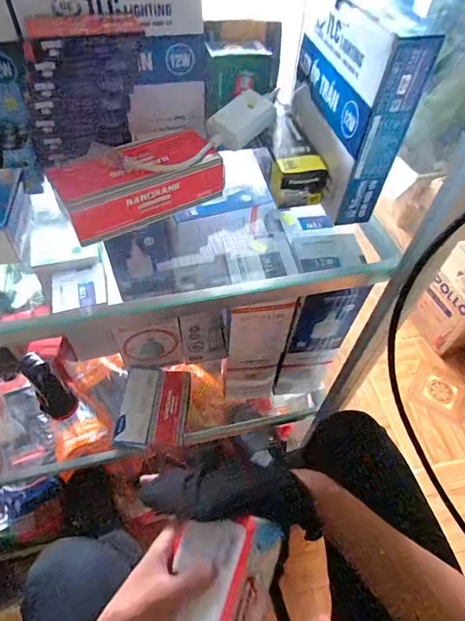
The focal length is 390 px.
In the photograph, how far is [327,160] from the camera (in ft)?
1.40

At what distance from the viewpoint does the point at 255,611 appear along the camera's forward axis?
1.156ft

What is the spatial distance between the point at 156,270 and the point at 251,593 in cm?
41.1

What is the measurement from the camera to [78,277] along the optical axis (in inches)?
25.75

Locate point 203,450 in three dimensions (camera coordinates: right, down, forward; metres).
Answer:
(-0.047, 0.225, 0.637)

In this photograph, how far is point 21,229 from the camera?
396mm

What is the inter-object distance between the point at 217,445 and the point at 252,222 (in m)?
0.36

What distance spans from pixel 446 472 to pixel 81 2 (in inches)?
49.29

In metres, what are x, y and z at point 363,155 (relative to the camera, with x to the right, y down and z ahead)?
(0.123, -0.147, 0.368)

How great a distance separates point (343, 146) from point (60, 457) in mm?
786

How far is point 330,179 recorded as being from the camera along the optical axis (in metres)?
0.43

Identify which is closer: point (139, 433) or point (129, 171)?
point (129, 171)

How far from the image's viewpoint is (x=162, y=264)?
0.58 meters

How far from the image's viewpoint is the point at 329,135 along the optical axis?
16.27 inches

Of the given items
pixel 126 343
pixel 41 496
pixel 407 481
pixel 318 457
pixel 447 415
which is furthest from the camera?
pixel 447 415

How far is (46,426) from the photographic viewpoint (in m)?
0.87

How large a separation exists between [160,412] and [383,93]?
53.3cm

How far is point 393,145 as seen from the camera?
1.199 feet

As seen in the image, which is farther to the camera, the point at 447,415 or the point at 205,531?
the point at 447,415

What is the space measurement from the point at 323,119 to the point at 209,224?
0.677 ft

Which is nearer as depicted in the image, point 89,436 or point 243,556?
point 243,556

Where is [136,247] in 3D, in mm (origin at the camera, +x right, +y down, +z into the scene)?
(-137, -91, 561)

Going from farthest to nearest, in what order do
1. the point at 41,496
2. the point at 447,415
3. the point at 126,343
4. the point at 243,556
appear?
1. the point at 447,415
2. the point at 41,496
3. the point at 126,343
4. the point at 243,556
